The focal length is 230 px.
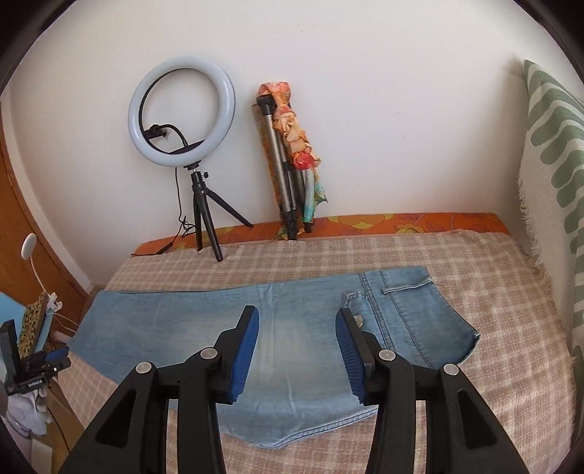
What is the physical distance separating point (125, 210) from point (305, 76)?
70.9 centimetres

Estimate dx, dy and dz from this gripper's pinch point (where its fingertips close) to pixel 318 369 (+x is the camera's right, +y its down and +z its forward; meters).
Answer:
(0.029, 0.111, 0.129)

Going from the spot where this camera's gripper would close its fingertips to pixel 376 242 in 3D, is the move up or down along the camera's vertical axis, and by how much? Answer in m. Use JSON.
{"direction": "up", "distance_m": 0.057}

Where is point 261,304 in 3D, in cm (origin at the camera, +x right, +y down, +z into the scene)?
(-5.7, 8.7, 37.4)

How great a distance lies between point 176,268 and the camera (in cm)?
52.0

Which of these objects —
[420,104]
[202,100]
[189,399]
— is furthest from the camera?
[202,100]

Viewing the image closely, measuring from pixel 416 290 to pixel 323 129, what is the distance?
1.132 ft

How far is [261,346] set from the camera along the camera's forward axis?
30.9cm

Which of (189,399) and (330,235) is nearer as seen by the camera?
(189,399)

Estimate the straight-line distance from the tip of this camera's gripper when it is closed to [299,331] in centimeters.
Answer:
20.6

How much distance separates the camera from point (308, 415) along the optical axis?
0.681 ft

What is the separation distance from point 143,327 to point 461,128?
0.798 meters

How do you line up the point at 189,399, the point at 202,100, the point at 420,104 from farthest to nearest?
the point at 202,100, the point at 420,104, the point at 189,399

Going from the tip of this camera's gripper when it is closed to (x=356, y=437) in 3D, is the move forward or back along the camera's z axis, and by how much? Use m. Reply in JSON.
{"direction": "forward", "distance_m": 0.060}

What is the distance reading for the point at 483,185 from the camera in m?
0.392

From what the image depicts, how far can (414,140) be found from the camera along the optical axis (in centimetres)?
37.6

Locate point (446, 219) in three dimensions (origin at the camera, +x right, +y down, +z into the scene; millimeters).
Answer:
(359, -79, 446)

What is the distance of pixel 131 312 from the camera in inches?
16.74

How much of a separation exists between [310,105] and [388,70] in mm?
176

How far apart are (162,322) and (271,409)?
291 millimetres

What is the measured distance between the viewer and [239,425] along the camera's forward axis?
0.213m

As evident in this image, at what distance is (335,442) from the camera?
0.624ft

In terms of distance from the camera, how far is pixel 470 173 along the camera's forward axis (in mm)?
385

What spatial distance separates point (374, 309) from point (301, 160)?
28.1cm

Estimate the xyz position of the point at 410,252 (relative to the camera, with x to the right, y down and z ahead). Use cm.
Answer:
(21.8, -0.2, 38.9)

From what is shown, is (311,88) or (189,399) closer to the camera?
(189,399)

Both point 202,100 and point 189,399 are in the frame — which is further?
point 202,100
